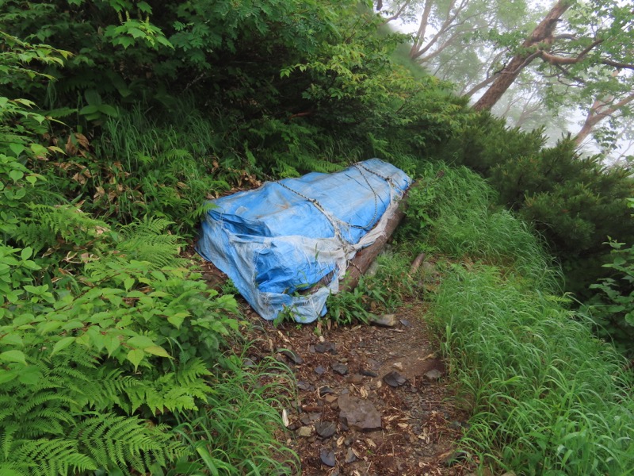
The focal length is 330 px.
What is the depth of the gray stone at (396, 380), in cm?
245.5
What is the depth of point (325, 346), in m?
2.711
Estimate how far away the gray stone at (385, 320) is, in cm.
308.0
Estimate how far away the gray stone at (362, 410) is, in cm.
213.5
